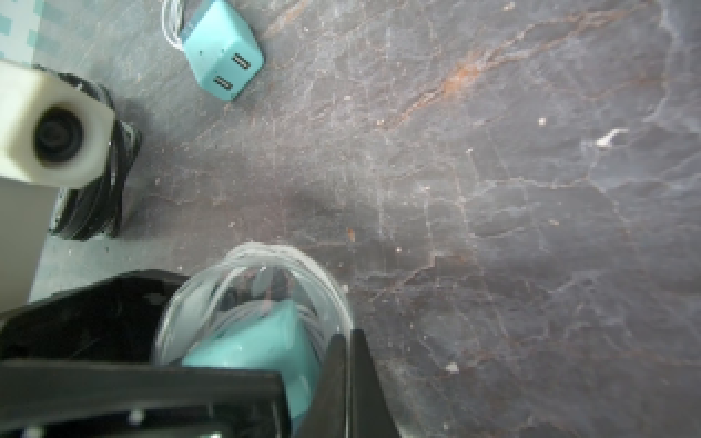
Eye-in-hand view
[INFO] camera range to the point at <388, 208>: 115 mm
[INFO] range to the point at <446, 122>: 108 mm
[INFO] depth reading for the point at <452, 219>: 103 mm
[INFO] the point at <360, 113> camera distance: 127 mm
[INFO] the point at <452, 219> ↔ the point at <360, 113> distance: 68 mm
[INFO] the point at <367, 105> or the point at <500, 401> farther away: The point at <367, 105>
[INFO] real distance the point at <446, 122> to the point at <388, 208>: 43 mm
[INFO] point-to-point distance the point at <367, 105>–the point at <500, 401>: 129 mm
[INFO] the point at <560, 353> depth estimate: 83 mm
